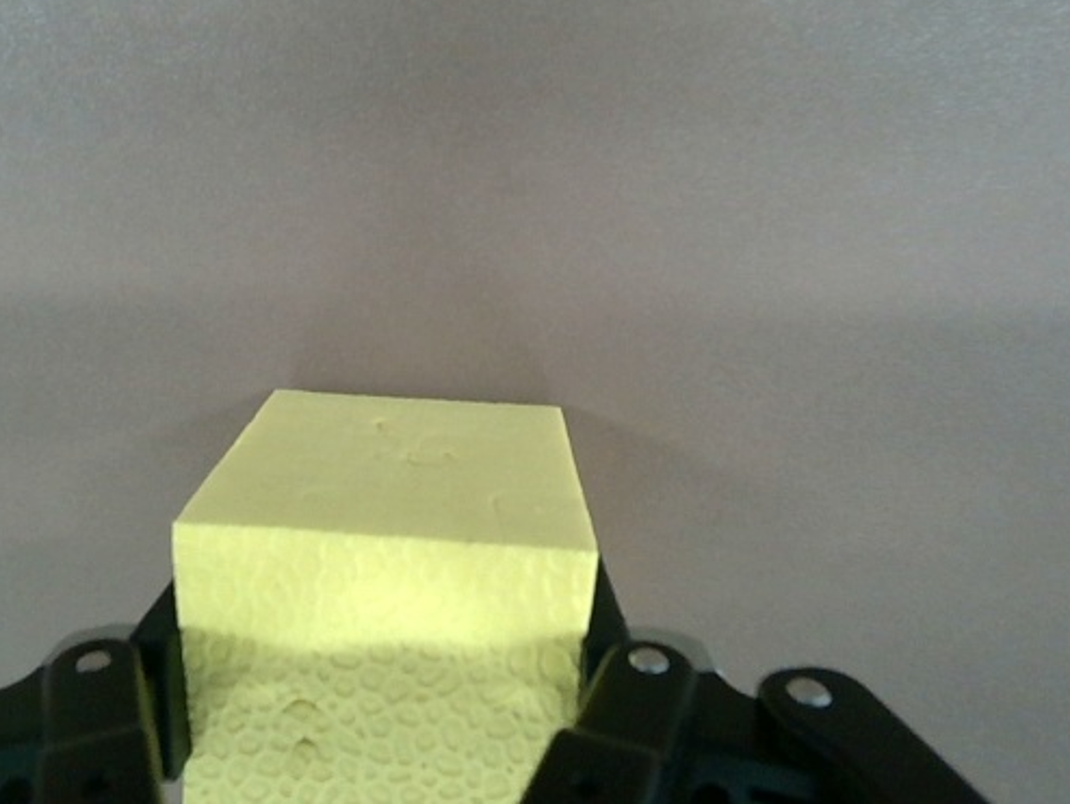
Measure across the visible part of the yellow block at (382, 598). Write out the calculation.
Physical size ≈ 5.8 cm
Edges: (178, 598), (590, 598)
Size in pixels = 590 - 178 = 412 px
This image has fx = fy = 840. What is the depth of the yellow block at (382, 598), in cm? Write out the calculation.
Distance = focal length × physical size / size in pixels = 840 × 5.8 / 412 = 11.8 cm
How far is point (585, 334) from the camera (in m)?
0.175
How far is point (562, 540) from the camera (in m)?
0.117
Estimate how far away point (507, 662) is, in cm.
11.7
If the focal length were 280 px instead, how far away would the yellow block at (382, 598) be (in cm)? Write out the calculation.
Distance = focal length × physical size / size in pixels = 280 × 5.8 / 412 = 3.9 cm
